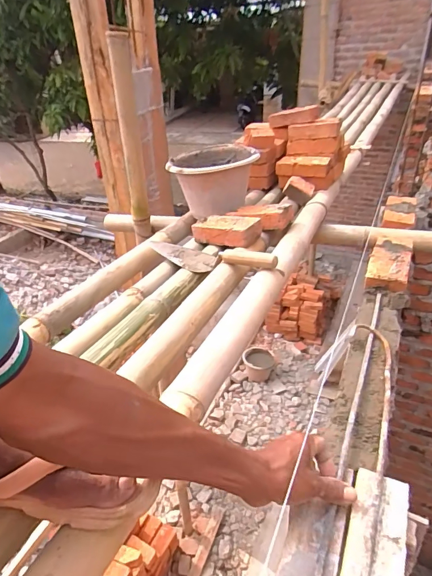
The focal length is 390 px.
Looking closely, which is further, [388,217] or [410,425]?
[410,425]

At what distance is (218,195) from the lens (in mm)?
1096

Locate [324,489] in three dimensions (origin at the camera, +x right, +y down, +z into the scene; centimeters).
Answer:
(12.0, 22.7, 45.2)

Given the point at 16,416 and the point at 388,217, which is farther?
the point at 388,217

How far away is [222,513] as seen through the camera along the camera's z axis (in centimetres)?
236.4

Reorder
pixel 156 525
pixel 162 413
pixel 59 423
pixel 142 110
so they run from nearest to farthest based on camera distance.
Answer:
pixel 59 423 < pixel 162 413 < pixel 142 110 < pixel 156 525

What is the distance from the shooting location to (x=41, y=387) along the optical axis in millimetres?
282

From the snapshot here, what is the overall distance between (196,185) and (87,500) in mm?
831

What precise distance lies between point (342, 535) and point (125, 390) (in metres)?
0.31

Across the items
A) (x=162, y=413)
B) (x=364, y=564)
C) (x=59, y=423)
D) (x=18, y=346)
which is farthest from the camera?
(x=364, y=564)

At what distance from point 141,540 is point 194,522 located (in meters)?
0.43

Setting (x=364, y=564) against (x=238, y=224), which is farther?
(x=238, y=224)

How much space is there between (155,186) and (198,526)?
75.59 inches

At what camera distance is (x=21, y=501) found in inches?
15.16

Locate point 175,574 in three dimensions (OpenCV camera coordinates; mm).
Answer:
(-224, 1529, 2098)

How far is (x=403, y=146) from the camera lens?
6.609 feet

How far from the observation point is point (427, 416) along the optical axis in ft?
5.49

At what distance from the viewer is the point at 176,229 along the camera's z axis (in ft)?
3.50

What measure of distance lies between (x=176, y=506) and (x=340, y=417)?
214.2 centimetres

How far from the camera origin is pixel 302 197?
1.17 metres

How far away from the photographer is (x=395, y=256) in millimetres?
922

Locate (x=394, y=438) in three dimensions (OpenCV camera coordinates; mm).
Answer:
(780, 665, 1788)

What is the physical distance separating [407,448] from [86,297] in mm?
1616
